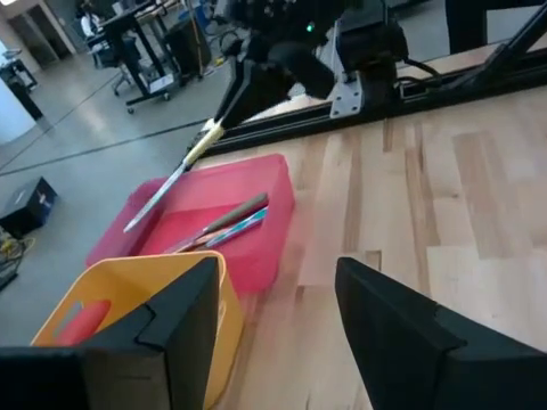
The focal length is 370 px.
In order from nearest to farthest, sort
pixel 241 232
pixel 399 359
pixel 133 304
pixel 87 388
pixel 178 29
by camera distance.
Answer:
1. pixel 87 388
2. pixel 399 359
3. pixel 133 304
4. pixel 241 232
5. pixel 178 29

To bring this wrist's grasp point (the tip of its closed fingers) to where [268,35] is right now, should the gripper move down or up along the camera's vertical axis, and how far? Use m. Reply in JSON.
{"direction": "up", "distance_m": 0.194}

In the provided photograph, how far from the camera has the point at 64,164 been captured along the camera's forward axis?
3698 mm

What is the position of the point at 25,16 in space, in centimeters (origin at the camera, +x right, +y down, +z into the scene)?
(-393.5, -299.9, 553.5)

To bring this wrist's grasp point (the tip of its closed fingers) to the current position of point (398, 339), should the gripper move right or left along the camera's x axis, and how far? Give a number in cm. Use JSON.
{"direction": "right", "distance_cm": 2.3}

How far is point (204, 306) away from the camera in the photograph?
3.23 inches

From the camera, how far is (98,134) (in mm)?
4014

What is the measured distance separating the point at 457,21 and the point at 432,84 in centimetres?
31.8

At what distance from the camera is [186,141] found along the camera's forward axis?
3.02 m

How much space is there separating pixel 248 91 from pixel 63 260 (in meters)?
2.38

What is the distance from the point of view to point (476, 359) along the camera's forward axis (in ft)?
0.18

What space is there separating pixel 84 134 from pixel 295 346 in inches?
180.79

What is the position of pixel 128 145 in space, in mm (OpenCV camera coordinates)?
(-1394, -573, 3436)

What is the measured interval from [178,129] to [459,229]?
315.8cm

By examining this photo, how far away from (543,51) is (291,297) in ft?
1.65

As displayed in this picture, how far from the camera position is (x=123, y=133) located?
3.73 m

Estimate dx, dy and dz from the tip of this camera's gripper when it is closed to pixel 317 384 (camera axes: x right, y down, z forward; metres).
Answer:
(0.035, 0.133, 0.206)

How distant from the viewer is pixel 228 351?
346mm

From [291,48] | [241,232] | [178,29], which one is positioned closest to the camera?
[291,48]

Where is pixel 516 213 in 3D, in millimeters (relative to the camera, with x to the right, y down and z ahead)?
(239, 9, 382)

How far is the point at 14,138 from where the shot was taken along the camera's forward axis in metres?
5.06

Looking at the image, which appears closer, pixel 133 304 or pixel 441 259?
pixel 441 259

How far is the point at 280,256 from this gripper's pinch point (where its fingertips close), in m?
0.34

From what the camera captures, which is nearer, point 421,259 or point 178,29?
point 421,259

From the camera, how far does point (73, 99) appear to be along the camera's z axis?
17.706 ft

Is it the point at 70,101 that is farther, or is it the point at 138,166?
the point at 70,101

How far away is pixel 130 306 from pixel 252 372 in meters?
0.20
